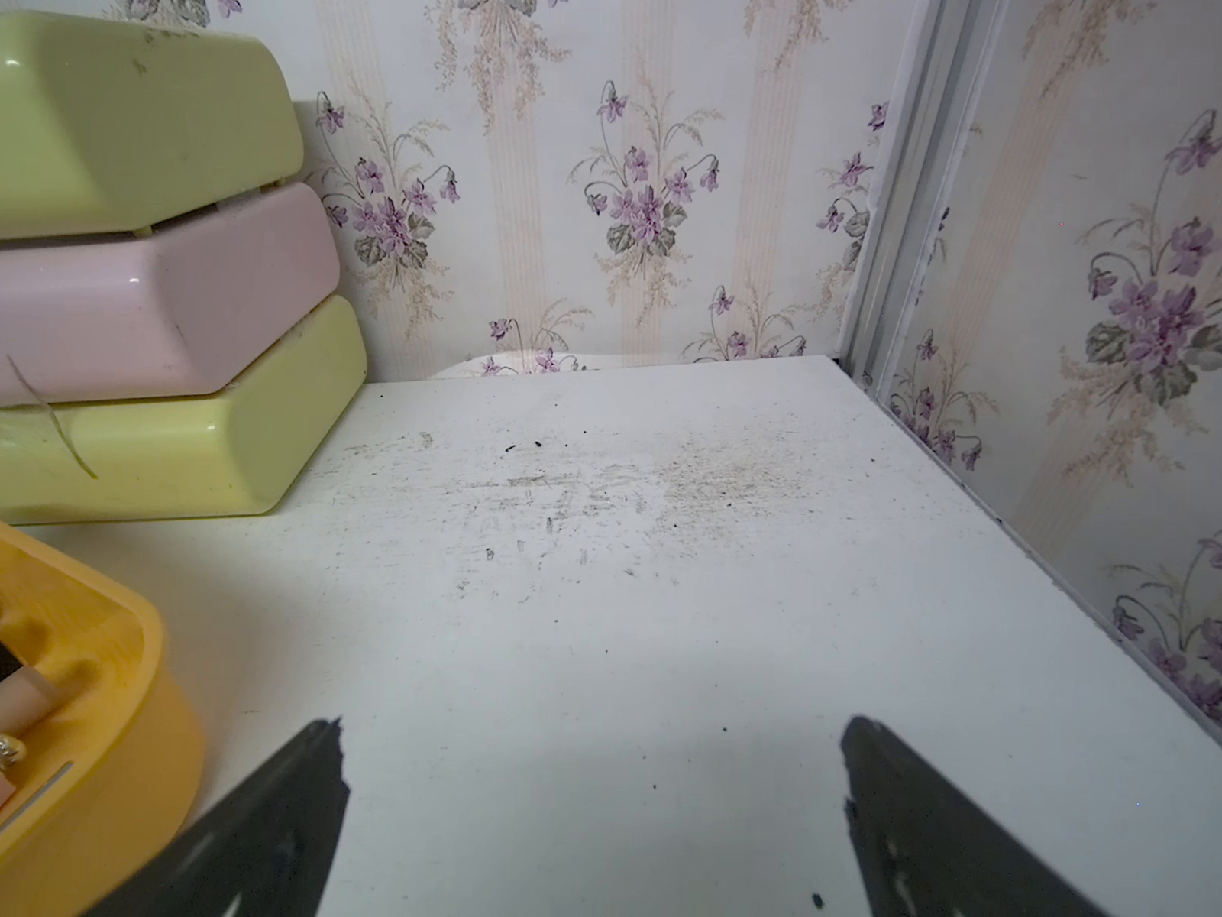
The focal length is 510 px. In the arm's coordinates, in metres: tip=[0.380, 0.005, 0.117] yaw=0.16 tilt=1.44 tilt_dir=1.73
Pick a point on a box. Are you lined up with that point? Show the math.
Box: at (116, 636)
Spot straight below the gripper: below the picture
Offset right in the picture ≈ -0.193 m
Offset up in the picture ≈ 0.083 m
Picture right, in the arm's axes = (cos(yaw), sin(yaw)) = (cos(0.16), sin(0.16)) = (0.987, 0.159)
Picture up, in the arm's axes = (-sin(yaw), cos(yaw)) = (-0.159, 0.987)
Move = offset right × picture right + offset up × picture up = -0.193 × (0.987, 0.159) + 0.083 × (-0.159, 0.987) = (-0.204, 0.051) m
Goal = tip + move = (0.380, 0.005) + (-0.204, 0.051) = (0.176, 0.056) m
Length of the move = √((-0.204)² + 0.051²) = 0.210 m
Lined up (within 0.02 m)? 0.210 ≥ 0.02, so no
